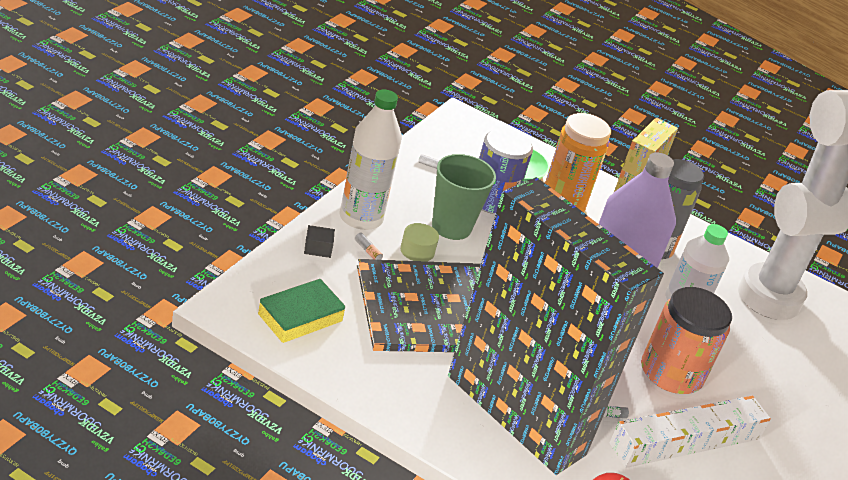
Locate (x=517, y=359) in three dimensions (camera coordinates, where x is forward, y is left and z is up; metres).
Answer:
(1.384, -0.109, -0.139)

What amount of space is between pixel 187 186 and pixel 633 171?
144.7 cm

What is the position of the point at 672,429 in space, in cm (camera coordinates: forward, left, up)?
(144.0, -30.1, -23.0)

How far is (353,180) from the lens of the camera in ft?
5.401

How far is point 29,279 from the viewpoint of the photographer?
2516 millimetres

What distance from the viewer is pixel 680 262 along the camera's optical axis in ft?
5.470

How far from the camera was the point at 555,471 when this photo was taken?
1398 millimetres

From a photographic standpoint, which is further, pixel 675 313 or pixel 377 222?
pixel 377 222

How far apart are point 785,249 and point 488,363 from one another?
0.511 meters

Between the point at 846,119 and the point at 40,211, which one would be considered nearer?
the point at 846,119

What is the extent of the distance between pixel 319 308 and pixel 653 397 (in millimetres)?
446

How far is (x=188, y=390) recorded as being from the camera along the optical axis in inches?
93.03

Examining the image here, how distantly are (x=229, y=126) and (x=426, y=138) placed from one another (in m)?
1.303

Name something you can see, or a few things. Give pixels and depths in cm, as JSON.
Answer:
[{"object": "jar", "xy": [578, 158], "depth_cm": 173.9}, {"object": "battery", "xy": [368, 246], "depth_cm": 164.1}]

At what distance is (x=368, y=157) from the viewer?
1.612 m

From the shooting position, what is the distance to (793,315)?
1716 millimetres

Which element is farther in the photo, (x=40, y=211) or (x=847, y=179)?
(x=40, y=211)

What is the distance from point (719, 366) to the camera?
1.611m
